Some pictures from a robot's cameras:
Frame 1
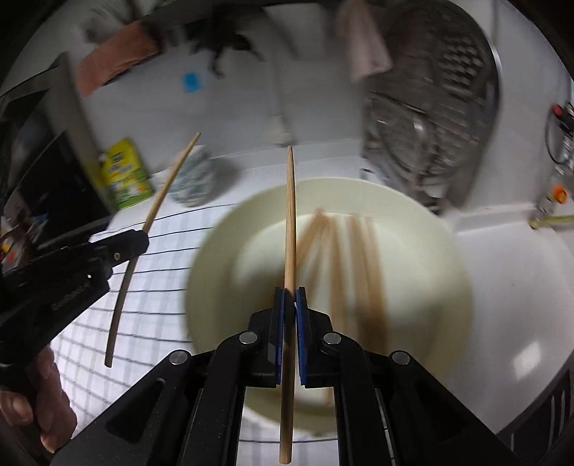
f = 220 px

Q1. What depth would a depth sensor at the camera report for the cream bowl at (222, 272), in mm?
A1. 273 mm

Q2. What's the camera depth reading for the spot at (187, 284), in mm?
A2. 205 mm

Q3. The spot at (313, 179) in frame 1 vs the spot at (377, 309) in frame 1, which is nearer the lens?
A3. The spot at (377, 309) in frame 1

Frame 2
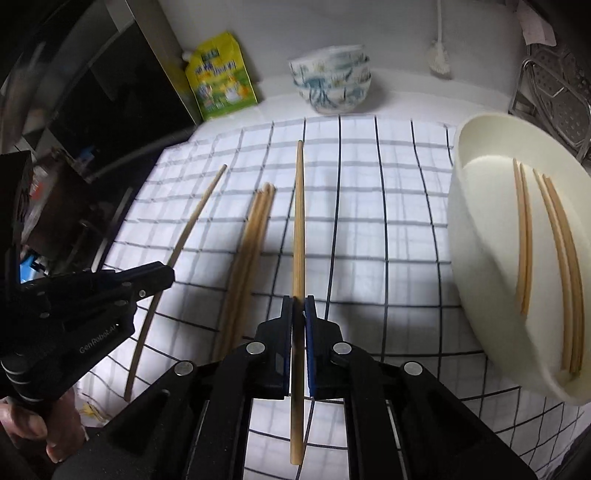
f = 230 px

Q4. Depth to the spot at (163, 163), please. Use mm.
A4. 336 mm

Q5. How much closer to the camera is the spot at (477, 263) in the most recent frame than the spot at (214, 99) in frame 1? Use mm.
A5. 271 mm

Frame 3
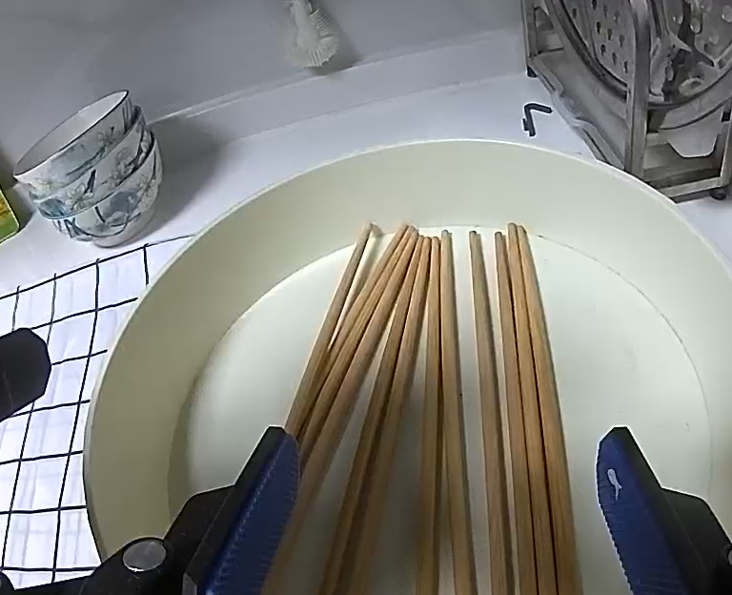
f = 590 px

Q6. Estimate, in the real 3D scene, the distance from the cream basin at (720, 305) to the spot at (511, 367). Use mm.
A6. 103 mm

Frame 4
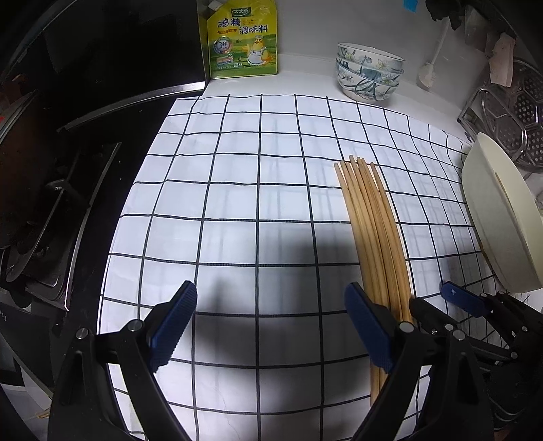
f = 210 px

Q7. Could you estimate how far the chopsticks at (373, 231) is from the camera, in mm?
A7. 178 mm

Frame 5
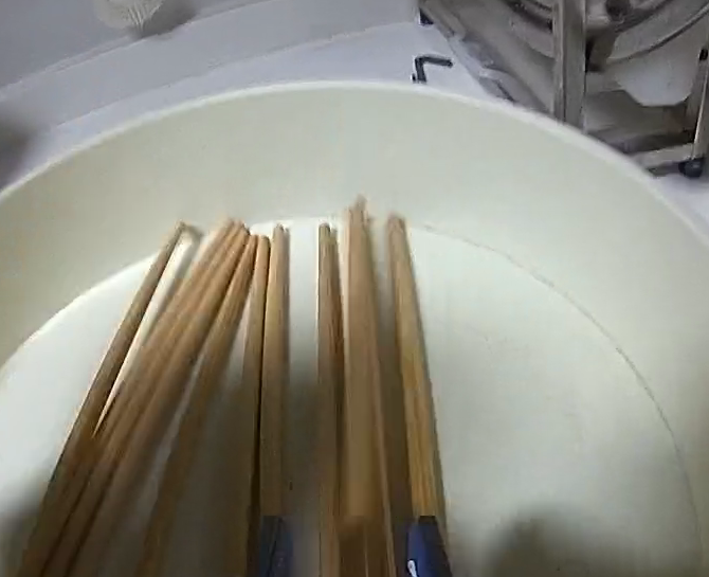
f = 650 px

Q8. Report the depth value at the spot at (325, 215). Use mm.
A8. 257 mm

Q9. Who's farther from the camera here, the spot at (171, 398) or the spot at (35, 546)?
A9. The spot at (171, 398)

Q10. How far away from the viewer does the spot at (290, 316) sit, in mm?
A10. 229 mm

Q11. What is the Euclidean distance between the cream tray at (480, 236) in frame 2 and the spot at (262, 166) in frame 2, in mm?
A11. 249 mm

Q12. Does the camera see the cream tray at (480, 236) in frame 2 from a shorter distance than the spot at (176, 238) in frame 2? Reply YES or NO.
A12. YES

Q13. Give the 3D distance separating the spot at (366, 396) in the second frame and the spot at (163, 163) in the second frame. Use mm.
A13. 433 mm

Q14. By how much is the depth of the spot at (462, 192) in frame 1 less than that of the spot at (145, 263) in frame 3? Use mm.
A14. 152 mm

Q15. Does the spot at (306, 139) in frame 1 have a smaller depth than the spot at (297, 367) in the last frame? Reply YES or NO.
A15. NO

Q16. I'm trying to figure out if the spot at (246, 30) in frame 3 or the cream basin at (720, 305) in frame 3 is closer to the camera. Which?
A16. The cream basin at (720, 305) in frame 3

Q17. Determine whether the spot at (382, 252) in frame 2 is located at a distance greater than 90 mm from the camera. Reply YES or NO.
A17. YES

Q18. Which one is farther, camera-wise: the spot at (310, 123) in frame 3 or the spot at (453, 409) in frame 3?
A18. The spot at (310, 123) in frame 3

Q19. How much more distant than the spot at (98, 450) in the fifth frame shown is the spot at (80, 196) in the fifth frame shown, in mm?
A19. 39 mm

